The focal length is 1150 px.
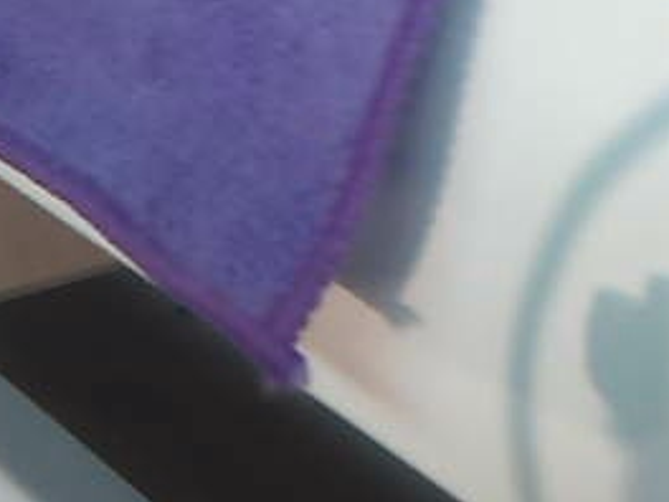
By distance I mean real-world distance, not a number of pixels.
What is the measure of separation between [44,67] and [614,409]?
110 mm

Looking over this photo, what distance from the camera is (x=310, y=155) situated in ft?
0.528

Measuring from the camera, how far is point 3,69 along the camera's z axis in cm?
20.3

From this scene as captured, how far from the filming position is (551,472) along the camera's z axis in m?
0.162

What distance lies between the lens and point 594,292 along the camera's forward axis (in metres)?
0.149

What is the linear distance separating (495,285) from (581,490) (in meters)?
0.030

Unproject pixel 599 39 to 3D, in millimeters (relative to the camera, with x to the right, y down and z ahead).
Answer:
(32, -26, 137)

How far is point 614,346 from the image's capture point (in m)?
0.149

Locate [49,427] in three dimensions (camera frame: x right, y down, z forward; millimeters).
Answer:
(-63, 39, 269)

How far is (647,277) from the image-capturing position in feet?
0.469

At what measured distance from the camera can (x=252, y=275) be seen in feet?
0.553

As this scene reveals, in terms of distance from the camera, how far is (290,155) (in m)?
0.163

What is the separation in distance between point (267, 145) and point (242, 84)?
0.034 ft

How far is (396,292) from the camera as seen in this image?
0.170 metres

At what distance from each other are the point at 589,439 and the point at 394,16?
0.205ft

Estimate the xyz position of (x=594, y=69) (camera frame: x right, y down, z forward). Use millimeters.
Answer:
(32, -22, 139)

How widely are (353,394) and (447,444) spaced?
1.8 centimetres

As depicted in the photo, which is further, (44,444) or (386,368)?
(44,444)

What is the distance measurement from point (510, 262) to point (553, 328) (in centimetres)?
1.0

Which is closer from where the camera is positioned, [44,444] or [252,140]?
[252,140]
